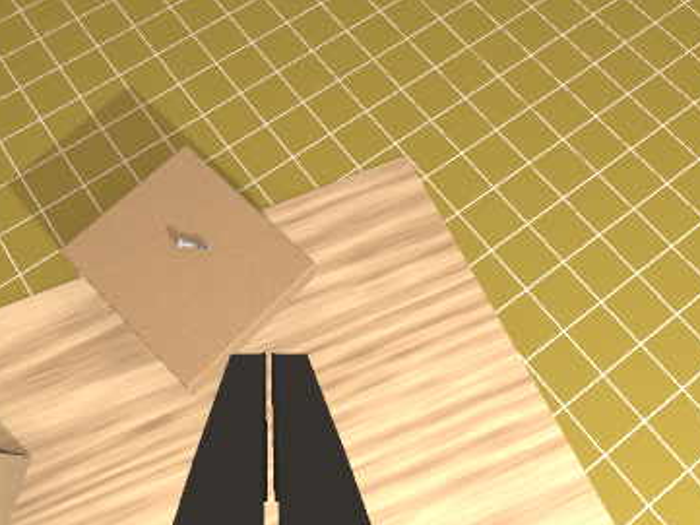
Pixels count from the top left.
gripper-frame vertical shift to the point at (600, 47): 6.6 centimetres up
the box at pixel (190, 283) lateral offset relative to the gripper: 4.1 centimetres to the left
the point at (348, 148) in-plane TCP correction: 5.4 centimetres to the right; 0.2 centimetres up
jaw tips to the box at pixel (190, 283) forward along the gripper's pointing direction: 20.5 centimetres
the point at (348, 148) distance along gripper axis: 29.1 centimetres
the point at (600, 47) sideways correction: 23.3 centimetres to the right
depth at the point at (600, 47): 44.0 centimetres
